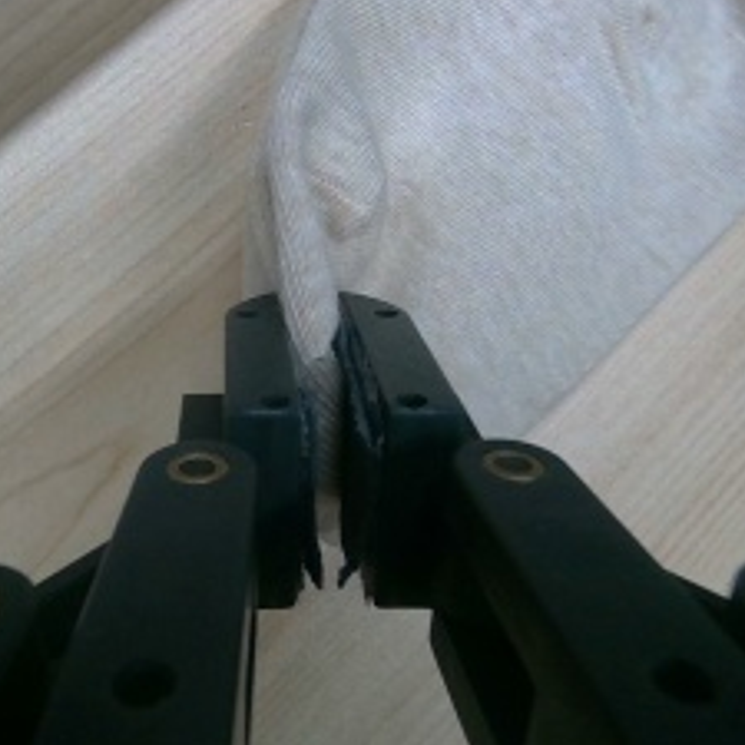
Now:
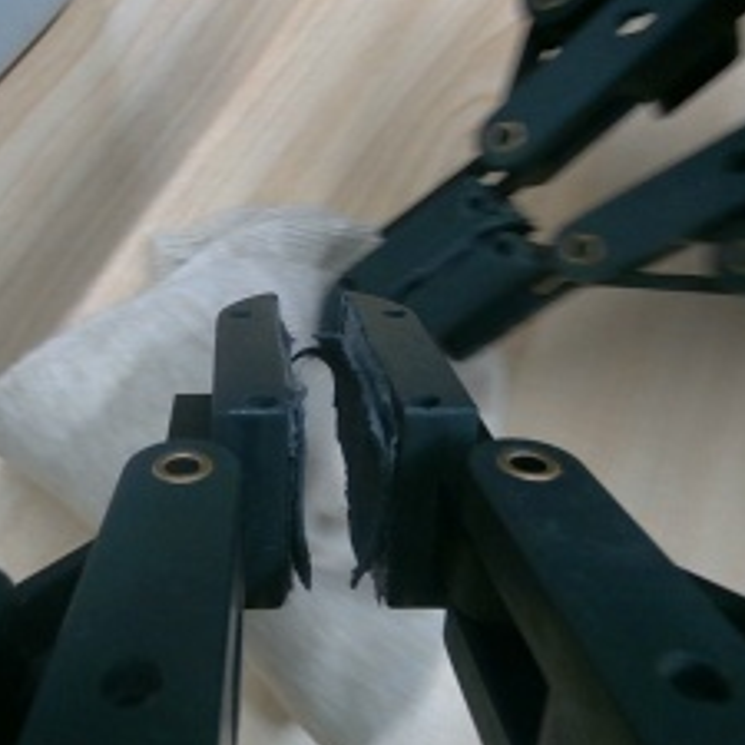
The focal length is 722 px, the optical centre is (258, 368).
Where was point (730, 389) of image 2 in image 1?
out of view
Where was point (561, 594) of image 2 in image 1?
on the gripper
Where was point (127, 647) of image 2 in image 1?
on the gripper
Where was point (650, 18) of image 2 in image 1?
out of view
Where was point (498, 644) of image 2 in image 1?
on the gripper
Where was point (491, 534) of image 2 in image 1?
on the gripper
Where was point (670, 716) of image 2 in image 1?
on the gripper
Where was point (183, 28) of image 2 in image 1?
out of view
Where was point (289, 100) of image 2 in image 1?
out of view
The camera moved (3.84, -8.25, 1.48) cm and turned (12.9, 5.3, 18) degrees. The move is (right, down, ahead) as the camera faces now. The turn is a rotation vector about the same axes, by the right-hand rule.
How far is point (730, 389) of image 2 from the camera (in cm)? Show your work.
In image 1: out of view, so can't triangulate
Estimated depth ≈ 18.2 cm
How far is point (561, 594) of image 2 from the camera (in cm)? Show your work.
In image 1: it moves with the camera, so can't triangulate
Estimated depth ≈ 5.7 cm
